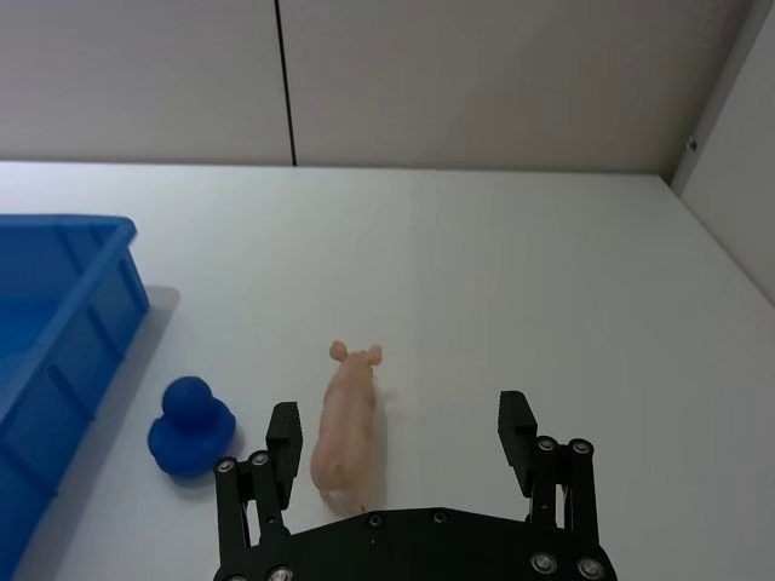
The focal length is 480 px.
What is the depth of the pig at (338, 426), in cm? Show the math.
Physical size ≈ 2.8 cm
Edge pixels: (320, 424), (373, 430)
Size in the image = sqrt((373 - 320)^2 + (430 - 424)^2) = 53 px
Distance = focal length * physical size / size in the image = 480 * 2.8 / 53 = 25.4 cm
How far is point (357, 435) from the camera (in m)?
0.242
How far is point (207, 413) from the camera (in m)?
0.259
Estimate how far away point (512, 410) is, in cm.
16.2
